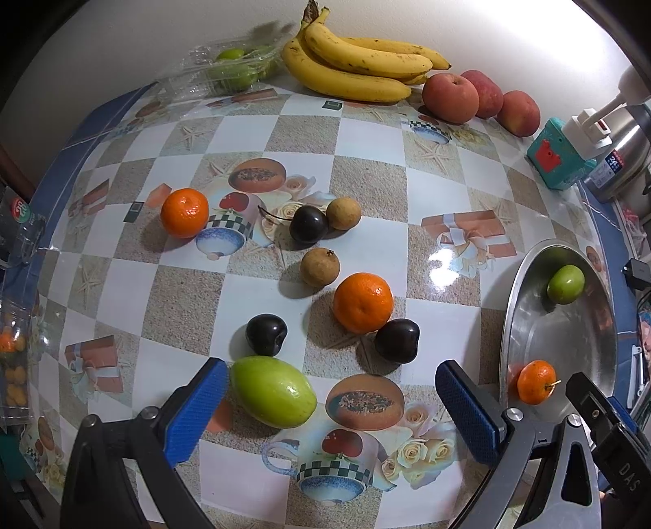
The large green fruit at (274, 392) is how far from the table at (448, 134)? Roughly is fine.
31 centimeters
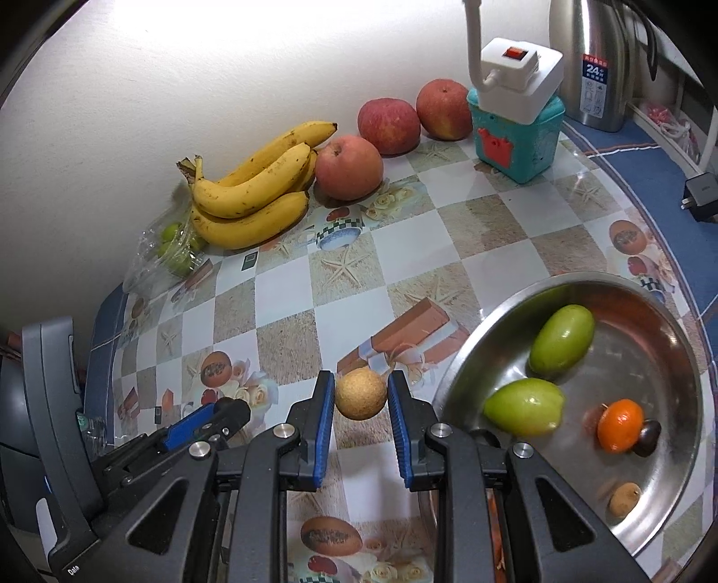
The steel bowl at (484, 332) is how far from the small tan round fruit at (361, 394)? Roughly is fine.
9 centimeters
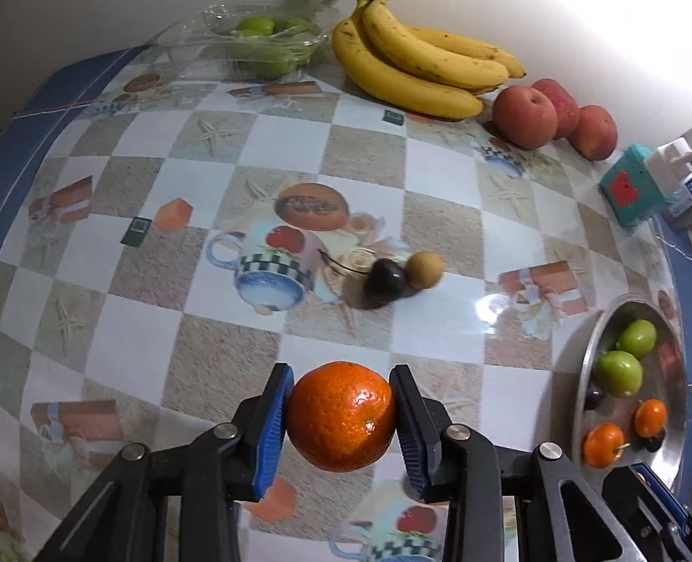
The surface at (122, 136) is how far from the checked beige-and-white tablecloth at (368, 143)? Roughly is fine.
24 centimeters
